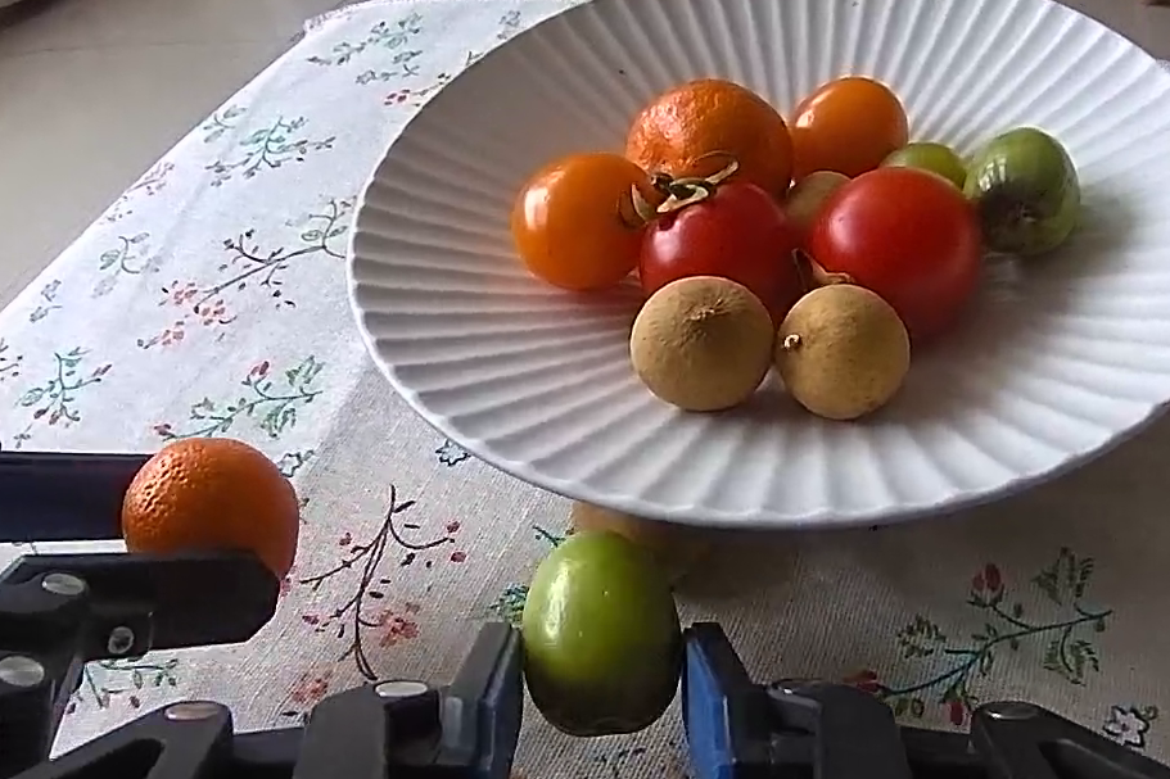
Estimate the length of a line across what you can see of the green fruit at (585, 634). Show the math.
True size ≈ 2.2 cm
Edge pixels: (523, 638), (678, 629)
Apparent size = √((678 − 523)² + (638 − 629)²) = 155 px
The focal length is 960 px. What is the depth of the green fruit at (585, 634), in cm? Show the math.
Depth = focal length × true size ÷ apparent size = 960 × 2.2 ÷ 155 = 13.6 cm
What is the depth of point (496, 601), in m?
0.20
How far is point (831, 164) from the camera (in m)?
0.22
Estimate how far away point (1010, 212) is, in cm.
18.8
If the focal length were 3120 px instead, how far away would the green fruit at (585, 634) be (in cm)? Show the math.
Depth = focal length × true size ÷ apparent size = 3120 × 2.2 ÷ 155 = 44.3 cm
